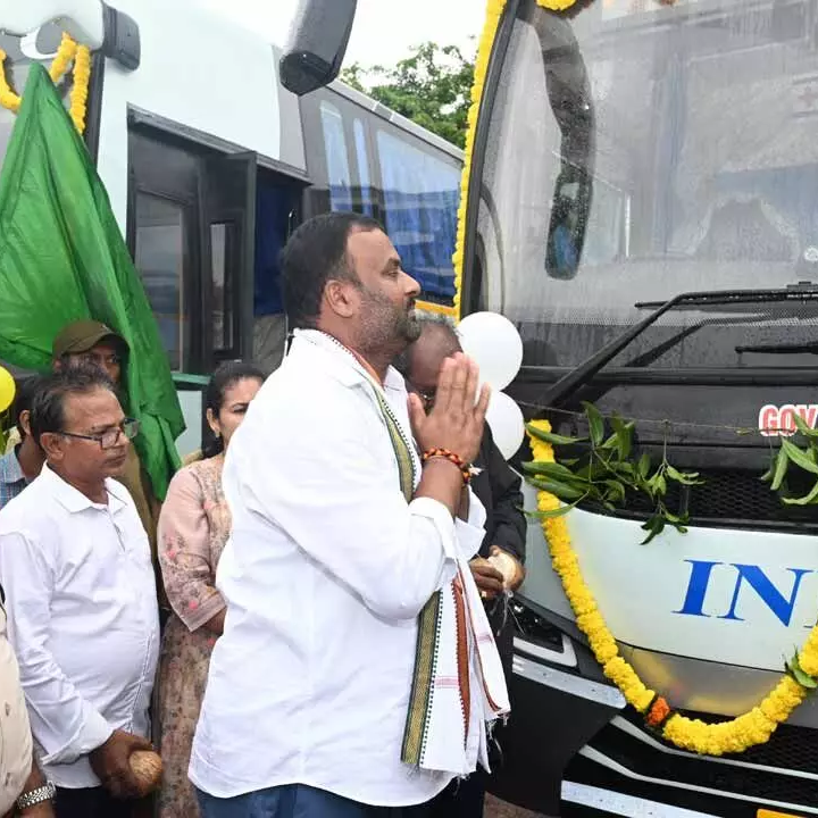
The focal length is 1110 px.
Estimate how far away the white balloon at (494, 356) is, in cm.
311.7
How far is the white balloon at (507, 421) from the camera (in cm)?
308.6
